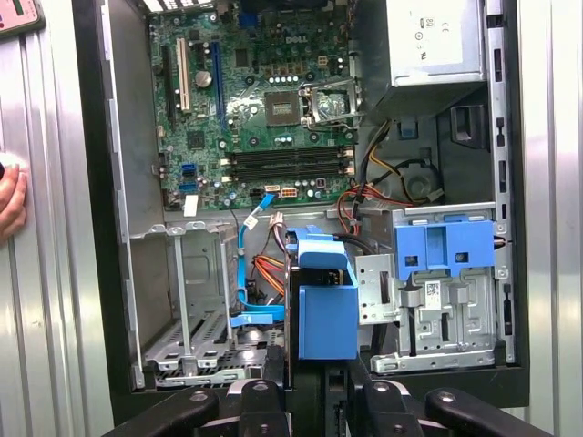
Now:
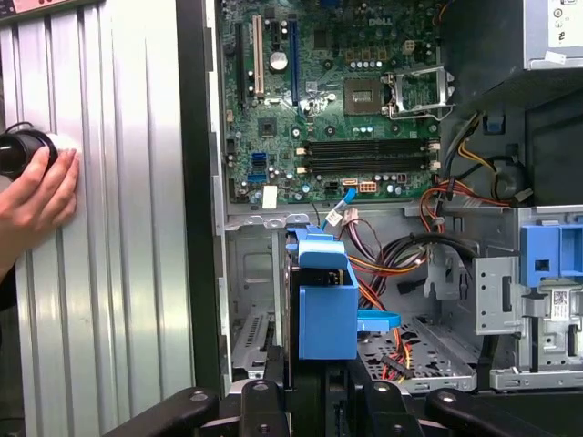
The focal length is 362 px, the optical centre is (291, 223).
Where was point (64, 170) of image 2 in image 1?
[12, 185]
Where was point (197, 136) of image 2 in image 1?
[99, 156]
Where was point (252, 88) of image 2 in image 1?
[179, 105]
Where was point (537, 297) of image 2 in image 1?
[412, 289]
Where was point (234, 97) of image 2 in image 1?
[164, 114]
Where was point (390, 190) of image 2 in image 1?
[310, 195]
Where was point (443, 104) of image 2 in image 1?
[353, 114]
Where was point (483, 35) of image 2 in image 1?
[373, 52]
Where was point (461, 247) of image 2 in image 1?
[362, 246]
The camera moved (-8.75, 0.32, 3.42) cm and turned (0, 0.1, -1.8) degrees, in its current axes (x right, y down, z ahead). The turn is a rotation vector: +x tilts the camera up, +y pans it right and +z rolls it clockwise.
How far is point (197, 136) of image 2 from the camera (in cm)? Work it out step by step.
In image 1: (99, 156)
Lens distortion: small
Corrected for the turn = (99, 156) rotated by (0, -0.1, 1.8) degrees = (100, 150)
Parallax in x = 100 - 197 = -97 px
Pixels from centre = 100 - 291 = -191 px
Depth = (focal length * move right - pixels from centre * move ahead) / parallax = (362 * (-8.75) - (-191) * 3.42) / (-97) = (-3167.5 - (-653.22)) / (-97) = -2514.28 / (-97) = 25.9 cm
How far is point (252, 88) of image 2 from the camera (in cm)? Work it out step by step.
In image 1: (179, 105)
Lens distortion: small
Corrected for the turn = (179, 105) rotated by (0, -0.1, 1.8) degrees = (182, 101)
Parallax in x = 182 - 252 = -70 px
Pixels from centre = 182 - 291 = -109 px
Depth = (focal length * move right - pixels from centre * move ahead) / parallax = (362 * (-8.75) - (-109) * 3.42) / (-70) = (-3167.5 - (-372.78)) / (-70) = -2794.72 / (-70) = 39.9 cm
